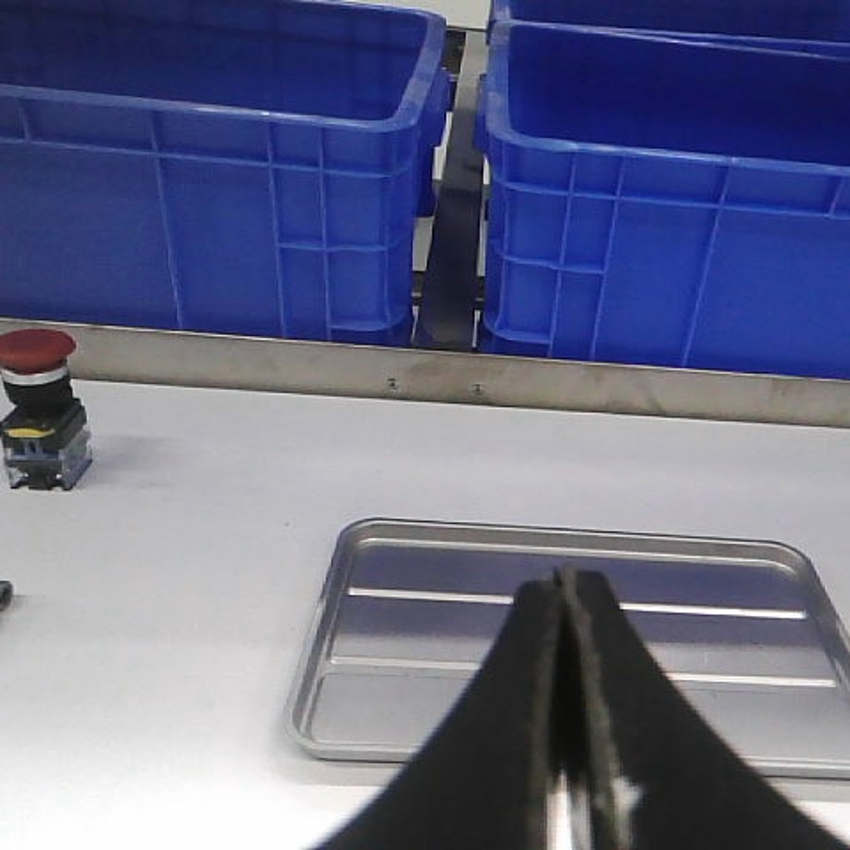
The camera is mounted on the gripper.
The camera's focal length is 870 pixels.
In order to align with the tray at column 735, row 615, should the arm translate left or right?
Right, that's it.
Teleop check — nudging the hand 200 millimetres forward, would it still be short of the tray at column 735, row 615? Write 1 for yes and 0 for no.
1
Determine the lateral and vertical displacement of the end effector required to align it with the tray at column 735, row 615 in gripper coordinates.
Shift 85 millimetres right and 168 millimetres down.
